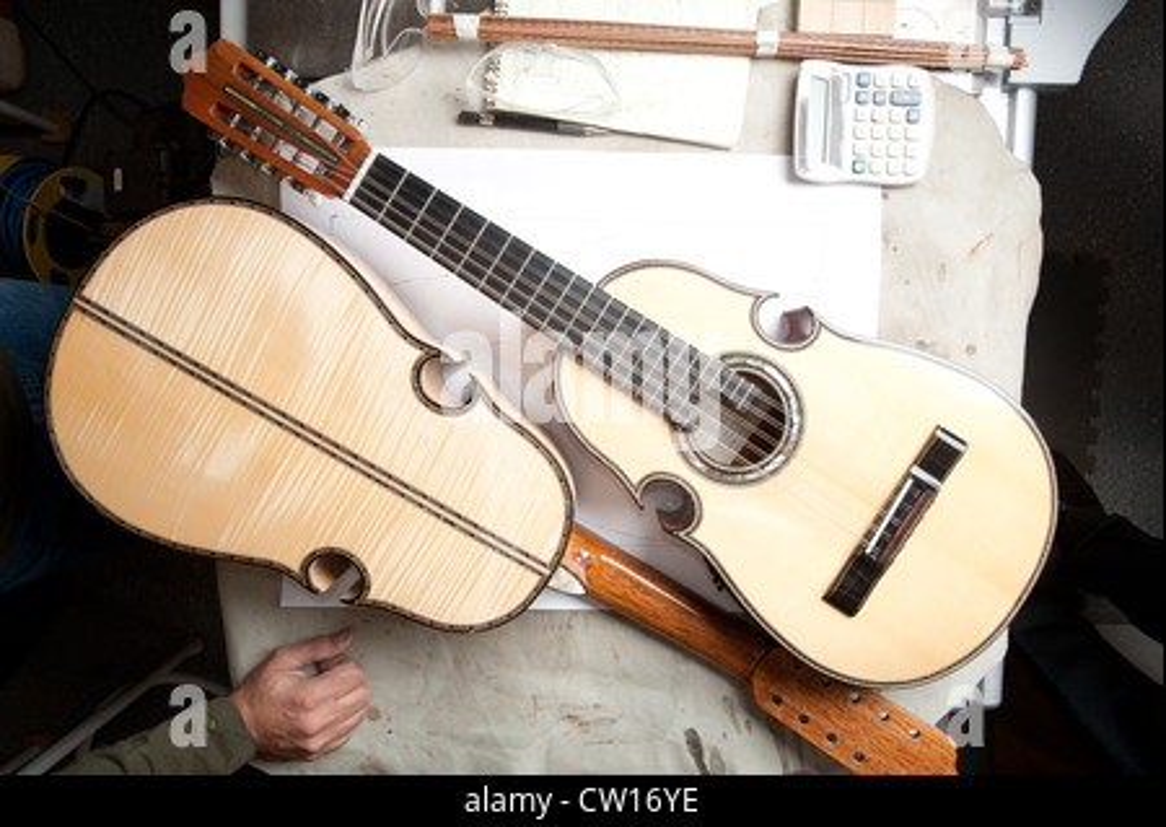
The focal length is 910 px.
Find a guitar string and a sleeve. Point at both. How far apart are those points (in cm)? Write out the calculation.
Guitar string: at (796, 493), depth ≈ 73.4 cm
Sleeve: at (174, 750), depth ≈ 79.2 cm
Gap in the image plane ≈ 57.5 cm
Depth gap = 79.2 − 73.4 = 5.8 cm
Straight-line distance = √(gap in the image plane² + depth gap²) = √(57.5² + 5.8²) = 57.8 cm
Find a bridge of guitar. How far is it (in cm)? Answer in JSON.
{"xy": [895, 522], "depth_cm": 72.5}
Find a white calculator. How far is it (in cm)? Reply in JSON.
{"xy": [864, 123], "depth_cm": 77.1}
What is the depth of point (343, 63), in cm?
80.3
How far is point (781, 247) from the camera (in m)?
0.794
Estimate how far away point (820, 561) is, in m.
0.734
